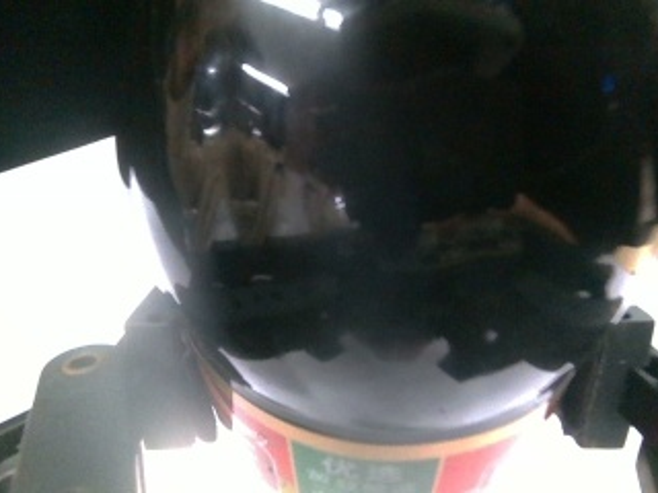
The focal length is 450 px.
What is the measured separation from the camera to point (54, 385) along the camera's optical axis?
6.1cm

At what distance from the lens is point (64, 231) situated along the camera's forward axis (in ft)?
1.03

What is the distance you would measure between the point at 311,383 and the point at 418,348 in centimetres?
1.4

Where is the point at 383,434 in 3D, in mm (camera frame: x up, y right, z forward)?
(-25, 7, 60)

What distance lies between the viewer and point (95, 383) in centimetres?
6.2

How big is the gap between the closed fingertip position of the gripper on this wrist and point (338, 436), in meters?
0.06

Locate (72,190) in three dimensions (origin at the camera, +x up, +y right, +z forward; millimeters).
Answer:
(46, -210, 362)

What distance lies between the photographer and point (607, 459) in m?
0.18

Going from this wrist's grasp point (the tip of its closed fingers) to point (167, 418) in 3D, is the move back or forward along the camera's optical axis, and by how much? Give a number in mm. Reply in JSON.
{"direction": "back", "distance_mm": 36}

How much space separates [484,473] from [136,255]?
0.880 feet

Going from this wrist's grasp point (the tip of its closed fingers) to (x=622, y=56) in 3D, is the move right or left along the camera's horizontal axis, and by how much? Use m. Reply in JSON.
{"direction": "right", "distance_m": 0.018}

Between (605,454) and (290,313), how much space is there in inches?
7.51

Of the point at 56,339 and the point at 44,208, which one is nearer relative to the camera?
the point at 56,339

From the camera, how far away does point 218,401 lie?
0.246ft

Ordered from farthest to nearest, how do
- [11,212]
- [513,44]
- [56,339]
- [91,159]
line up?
[91,159]
[11,212]
[56,339]
[513,44]

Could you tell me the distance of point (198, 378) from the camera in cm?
7.9

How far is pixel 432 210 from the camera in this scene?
1.65 inches

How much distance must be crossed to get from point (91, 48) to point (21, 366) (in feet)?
1.05

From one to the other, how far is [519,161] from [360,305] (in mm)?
21

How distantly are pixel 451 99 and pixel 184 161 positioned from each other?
0.03 meters

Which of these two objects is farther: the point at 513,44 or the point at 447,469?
the point at 447,469

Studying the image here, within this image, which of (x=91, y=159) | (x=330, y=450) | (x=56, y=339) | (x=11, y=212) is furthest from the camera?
(x=91, y=159)

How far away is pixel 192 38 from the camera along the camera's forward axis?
0.04m

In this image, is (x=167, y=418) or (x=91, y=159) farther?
(x=91, y=159)

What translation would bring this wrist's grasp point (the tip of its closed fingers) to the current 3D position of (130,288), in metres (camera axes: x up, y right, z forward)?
(-0.019, -0.126, 0.153)

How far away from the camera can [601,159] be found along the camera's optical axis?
0.136 feet

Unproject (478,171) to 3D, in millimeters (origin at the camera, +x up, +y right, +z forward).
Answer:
(7, 14, 41)
